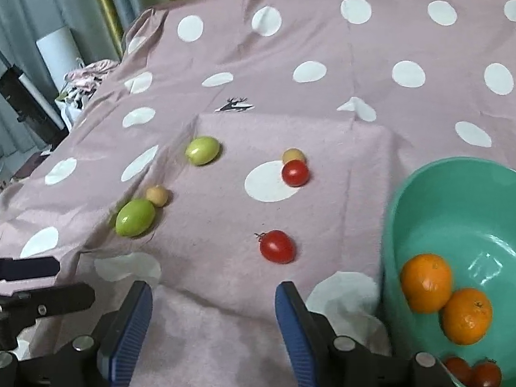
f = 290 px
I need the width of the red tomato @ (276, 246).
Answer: 0.029 m
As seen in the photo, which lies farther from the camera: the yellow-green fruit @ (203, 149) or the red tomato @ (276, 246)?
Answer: The yellow-green fruit
